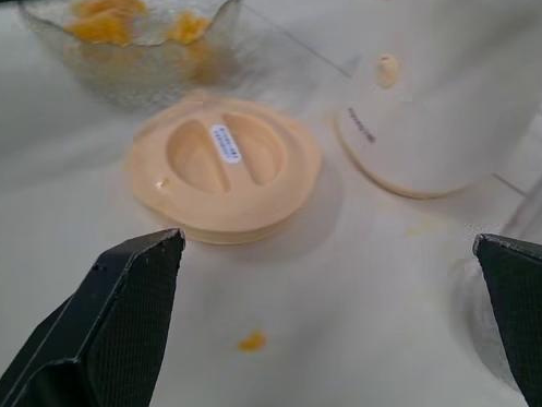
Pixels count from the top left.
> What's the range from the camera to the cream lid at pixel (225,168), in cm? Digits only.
29.6
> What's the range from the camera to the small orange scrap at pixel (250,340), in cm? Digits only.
24.0
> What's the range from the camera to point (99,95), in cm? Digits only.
35.9
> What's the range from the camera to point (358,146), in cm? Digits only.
32.1
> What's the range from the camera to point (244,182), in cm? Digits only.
29.3
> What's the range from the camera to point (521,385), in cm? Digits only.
8.0
